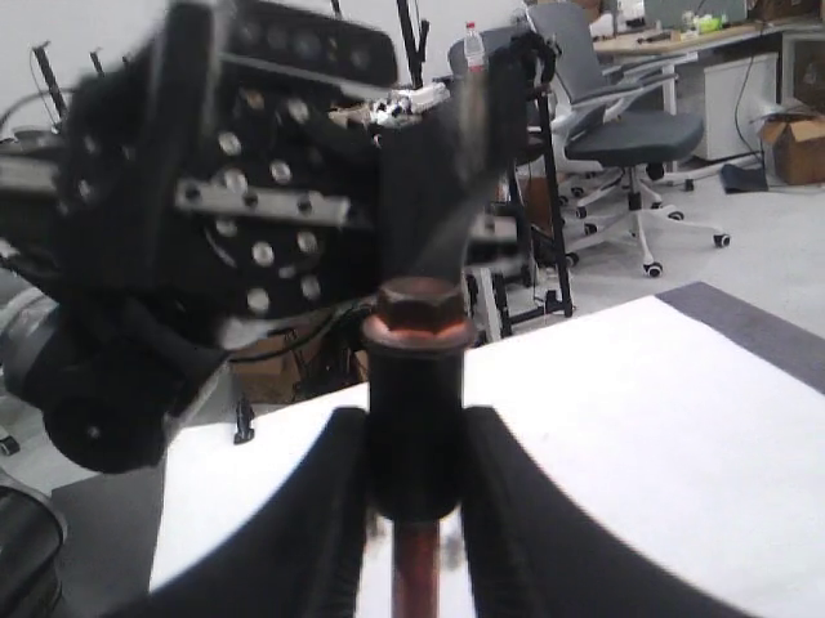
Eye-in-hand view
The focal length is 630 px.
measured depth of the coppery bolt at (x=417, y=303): 10 cm
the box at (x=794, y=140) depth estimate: 298 cm
